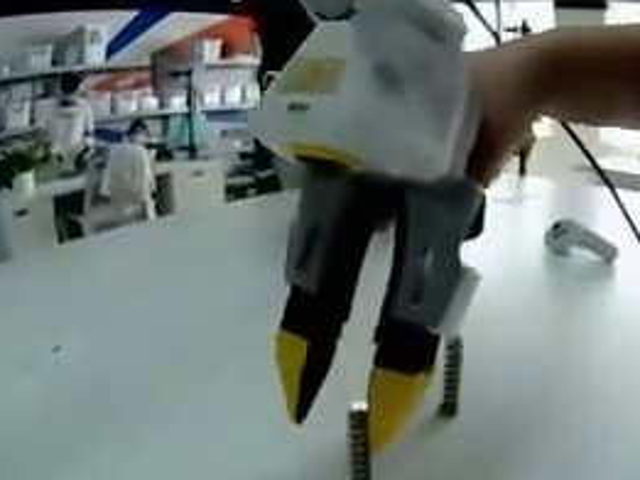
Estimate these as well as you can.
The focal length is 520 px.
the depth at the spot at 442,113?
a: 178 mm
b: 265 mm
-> a
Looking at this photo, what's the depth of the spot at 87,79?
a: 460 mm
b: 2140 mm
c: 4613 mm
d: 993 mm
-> c
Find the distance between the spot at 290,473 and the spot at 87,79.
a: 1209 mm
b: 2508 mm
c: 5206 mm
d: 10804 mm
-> c
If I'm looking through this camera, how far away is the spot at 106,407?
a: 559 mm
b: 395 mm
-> b
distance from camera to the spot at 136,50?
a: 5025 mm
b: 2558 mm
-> a
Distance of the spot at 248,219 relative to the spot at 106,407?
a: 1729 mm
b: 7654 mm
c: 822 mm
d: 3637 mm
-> c
